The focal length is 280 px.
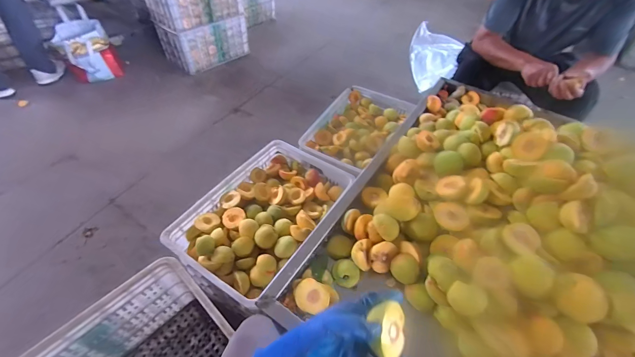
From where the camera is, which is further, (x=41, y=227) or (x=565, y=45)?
(x=41, y=227)

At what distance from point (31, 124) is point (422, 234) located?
1960mm

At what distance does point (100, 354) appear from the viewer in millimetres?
741

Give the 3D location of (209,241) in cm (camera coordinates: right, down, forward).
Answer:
(-30.0, 17.5, 78.7)

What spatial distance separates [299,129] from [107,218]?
929 mm

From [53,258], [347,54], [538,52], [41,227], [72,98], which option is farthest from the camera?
[347,54]

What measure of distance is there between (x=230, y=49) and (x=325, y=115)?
1060mm

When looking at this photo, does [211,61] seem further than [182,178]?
Yes

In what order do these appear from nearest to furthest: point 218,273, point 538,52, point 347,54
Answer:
1. point 218,273
2. point 538,52
3. point 347,54

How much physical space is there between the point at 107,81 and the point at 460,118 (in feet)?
6.497

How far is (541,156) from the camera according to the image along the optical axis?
61.1 centimetres

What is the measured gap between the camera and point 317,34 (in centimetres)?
238.2

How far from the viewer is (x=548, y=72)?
93.6 centimetres

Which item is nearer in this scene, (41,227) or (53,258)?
(53,258)

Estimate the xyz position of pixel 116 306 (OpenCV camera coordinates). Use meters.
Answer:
(-0.484, 0.308, 0.684)

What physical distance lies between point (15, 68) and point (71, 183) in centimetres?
103.6

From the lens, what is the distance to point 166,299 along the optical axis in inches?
32.09

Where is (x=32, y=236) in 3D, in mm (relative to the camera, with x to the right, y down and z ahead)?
(-1234, 249, 1232)

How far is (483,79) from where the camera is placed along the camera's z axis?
1138mm

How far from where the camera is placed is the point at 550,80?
0.928 meters

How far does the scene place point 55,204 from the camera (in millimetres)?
1265

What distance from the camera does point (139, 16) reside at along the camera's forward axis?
6.928 ft

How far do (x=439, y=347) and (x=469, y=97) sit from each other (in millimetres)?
844
